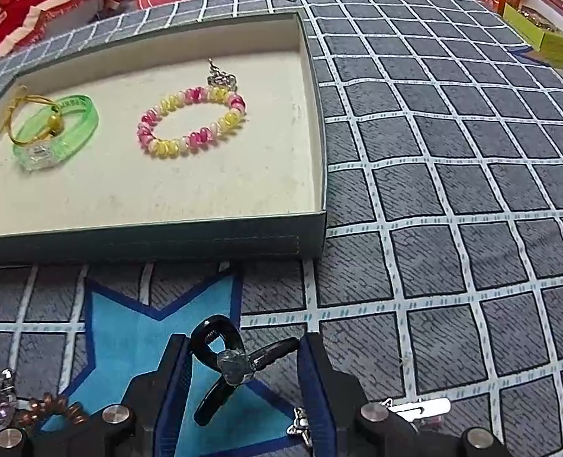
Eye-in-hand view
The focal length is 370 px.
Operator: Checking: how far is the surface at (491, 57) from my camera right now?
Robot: 0.28 m
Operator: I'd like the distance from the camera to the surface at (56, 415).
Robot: 0.12 m
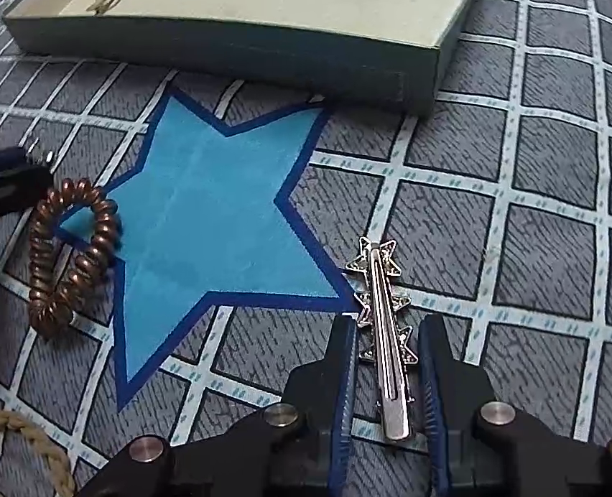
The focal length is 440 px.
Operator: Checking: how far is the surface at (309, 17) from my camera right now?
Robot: 0.20 m
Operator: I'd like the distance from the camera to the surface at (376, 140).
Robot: 0.16 m
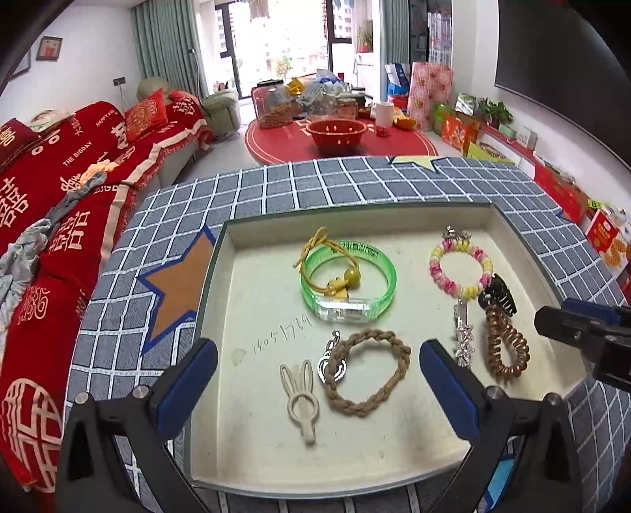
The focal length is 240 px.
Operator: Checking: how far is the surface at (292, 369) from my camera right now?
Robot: 0.15 m
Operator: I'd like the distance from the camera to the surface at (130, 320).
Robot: 0.18 m
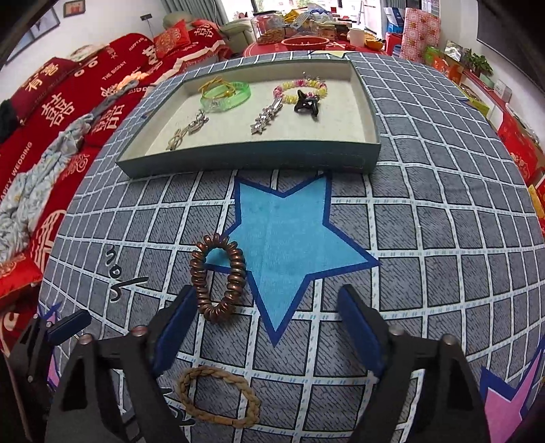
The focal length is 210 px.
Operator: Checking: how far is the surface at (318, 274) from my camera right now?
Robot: 0.13 m
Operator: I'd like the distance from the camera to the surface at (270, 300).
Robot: 0.13 m
